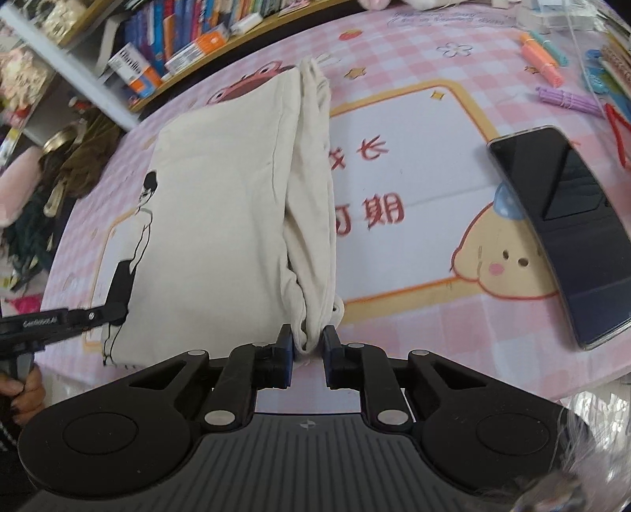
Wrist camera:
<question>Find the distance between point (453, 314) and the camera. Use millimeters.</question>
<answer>151 mm.</answer>
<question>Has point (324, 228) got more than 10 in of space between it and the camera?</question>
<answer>No.</answer>
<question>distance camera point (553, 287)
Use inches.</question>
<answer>5.0 in.</answer>
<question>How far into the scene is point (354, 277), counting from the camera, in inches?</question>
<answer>7.3 in.</answer>
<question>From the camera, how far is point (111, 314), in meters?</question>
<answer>0.237 m.</answer>
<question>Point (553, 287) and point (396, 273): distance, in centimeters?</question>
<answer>10.2 cm.</answer>
